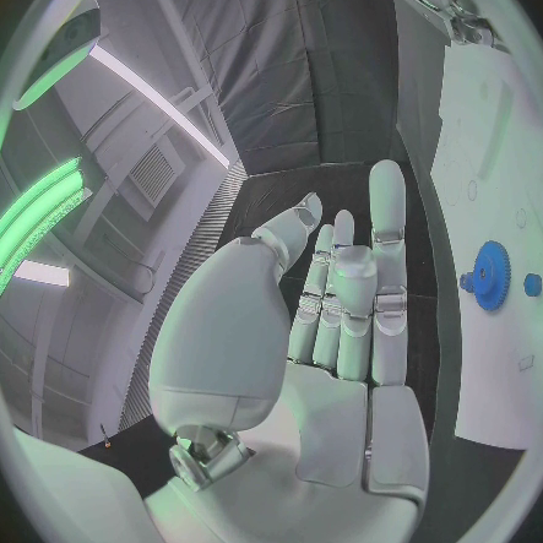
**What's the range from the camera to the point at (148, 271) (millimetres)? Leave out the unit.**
1539

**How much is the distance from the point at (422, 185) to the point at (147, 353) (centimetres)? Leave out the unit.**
175.1

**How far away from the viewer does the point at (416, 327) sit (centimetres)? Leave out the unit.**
53.7

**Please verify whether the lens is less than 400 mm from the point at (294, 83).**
no

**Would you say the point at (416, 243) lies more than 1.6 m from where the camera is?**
no

